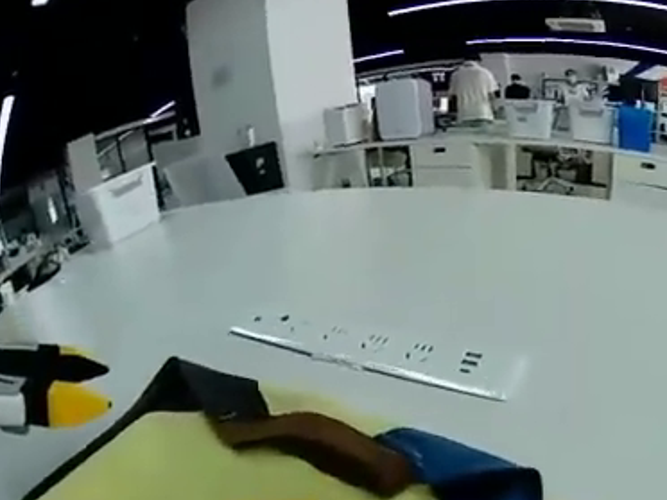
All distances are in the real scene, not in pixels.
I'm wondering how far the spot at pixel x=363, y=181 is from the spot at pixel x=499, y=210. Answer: I get 2.54m.
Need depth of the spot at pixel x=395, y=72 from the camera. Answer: 6.07m, roughly.
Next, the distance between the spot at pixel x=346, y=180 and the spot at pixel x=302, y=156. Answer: They're about 0.44m apart.
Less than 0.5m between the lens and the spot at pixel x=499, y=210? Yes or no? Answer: No.
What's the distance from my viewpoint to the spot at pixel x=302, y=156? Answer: It's about 2.79m away.
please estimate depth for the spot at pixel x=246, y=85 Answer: I'd estimate 2.67m.
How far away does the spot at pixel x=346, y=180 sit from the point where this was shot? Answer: I'd say 3.03m.
